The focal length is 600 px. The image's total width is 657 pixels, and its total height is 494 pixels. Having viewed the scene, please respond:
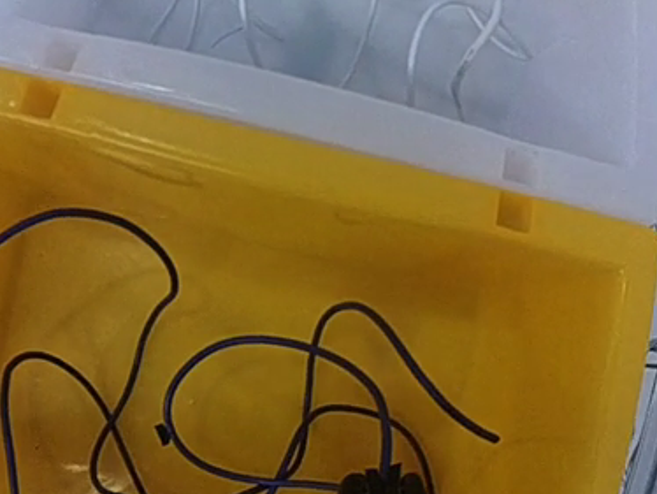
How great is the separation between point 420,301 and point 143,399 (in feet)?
0.283

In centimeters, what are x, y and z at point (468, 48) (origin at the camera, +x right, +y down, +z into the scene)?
(4.7, -6.7, 19.2)

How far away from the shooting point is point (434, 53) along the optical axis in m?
0.190

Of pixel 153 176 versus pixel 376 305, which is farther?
pixel 376 305

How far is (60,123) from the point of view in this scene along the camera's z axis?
0.097 metres

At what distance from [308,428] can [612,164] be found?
111mm

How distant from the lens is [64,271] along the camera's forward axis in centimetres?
16.7

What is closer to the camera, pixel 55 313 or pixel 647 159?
pixel 647 159

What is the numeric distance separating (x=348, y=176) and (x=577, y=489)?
0.074 meters

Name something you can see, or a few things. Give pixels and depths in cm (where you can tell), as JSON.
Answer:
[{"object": "bin floor", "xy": [252, 152], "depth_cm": 10.1}, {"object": "dark cable", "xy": [348, 306]}]

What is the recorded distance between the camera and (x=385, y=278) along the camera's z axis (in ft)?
0.565

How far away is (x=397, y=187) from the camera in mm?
104

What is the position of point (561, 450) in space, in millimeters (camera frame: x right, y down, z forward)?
(47, 43, 112)

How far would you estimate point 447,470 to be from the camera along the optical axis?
0.168 m

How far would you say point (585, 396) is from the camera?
0.354 ft

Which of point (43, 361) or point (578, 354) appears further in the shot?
point (43, 361)

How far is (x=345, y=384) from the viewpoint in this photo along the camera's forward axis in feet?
0.568

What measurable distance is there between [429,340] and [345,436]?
0.125 ft
